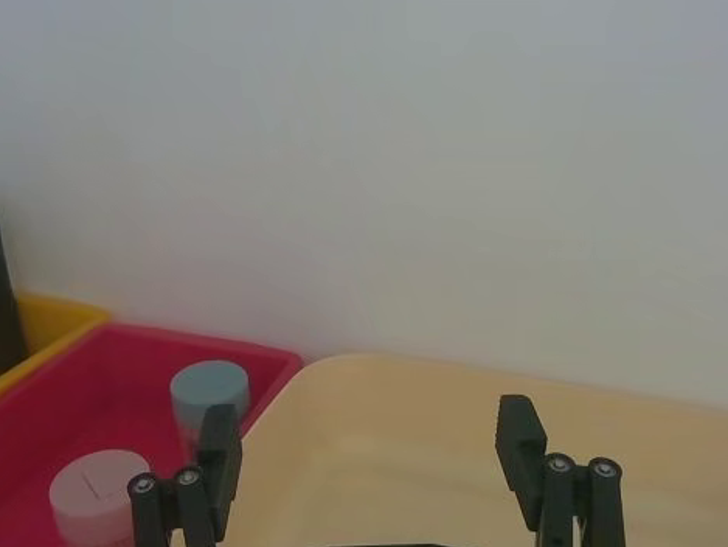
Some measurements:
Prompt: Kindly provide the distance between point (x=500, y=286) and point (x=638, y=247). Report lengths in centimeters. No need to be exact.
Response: 8cm

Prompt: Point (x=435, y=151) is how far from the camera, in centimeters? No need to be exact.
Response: 37cm

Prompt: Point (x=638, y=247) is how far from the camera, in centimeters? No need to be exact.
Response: 36cm

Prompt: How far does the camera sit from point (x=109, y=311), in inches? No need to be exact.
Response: 20in

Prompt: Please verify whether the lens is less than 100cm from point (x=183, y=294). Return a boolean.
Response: true

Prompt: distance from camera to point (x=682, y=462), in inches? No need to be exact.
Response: 15in

